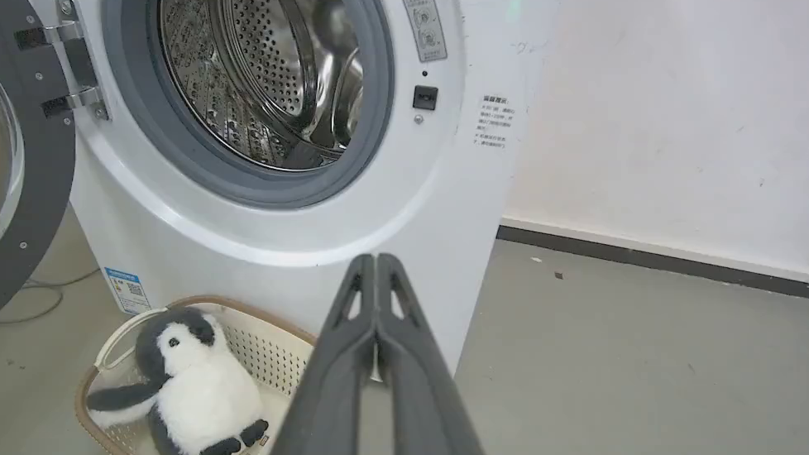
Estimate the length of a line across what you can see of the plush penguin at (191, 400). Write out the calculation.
True size ≈ 19.3 cm
Endpoints: (135, 354), (247, 446)
Apparent size = √((247 − 135)² + (446 − 354)²) = 145 px
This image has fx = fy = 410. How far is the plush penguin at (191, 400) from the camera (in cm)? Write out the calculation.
Depth = focal length × true size ÷ apparent size = 410 × 19.3 ÷ 145 = 54.6 cm
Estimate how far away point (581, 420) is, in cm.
64.9
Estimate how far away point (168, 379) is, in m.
0.52
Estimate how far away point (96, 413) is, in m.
0.47
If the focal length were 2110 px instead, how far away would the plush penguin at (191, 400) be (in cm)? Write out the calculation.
Depth = focal length × true size ÷ apparent size = 2110 × 19.3 ÷ 145 = 280.8 cm
